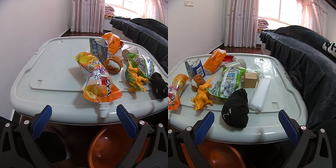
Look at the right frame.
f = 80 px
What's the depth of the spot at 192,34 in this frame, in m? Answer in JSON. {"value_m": 0.633}
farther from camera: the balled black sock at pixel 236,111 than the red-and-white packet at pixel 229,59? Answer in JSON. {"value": false}
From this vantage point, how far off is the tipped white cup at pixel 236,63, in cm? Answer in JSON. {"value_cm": 28.1}
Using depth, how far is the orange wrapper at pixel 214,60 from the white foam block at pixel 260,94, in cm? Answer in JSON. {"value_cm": 21.8}
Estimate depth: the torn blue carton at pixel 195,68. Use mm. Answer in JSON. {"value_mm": 217}
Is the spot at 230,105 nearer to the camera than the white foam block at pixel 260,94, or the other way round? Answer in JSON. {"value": "spot at 230,105"}
